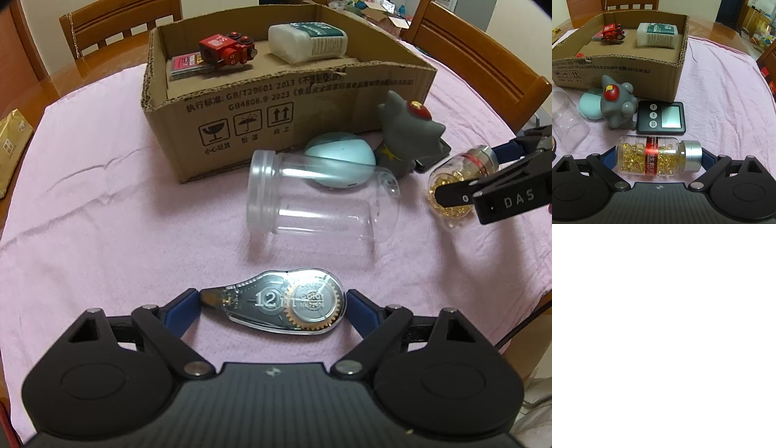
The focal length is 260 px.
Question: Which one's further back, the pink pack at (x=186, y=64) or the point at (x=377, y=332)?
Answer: pink pack at (x=186, y=64)

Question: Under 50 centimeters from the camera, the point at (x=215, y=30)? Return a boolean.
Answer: True

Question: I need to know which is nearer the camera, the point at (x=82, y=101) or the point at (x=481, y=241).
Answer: point at (x=481, y=241)

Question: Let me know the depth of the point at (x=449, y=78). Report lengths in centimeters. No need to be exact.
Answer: 31

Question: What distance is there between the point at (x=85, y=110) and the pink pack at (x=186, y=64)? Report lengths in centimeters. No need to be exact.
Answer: 16

